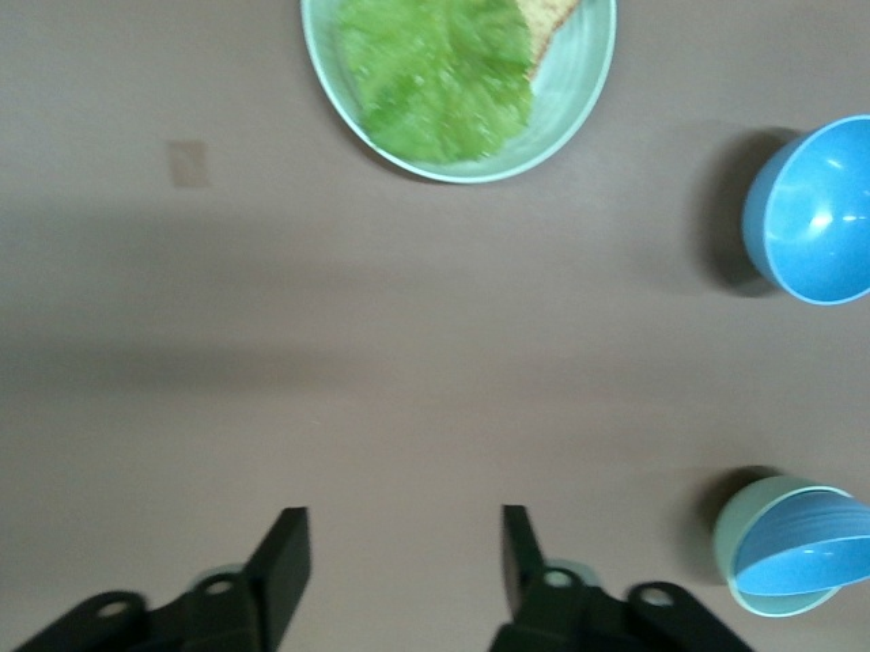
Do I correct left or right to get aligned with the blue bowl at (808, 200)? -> right
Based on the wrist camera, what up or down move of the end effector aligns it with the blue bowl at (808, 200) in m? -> up by 0.144
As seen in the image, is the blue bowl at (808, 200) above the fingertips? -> yes
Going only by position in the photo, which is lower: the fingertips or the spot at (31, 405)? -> the fingertips
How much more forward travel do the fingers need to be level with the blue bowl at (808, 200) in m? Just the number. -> 0.264
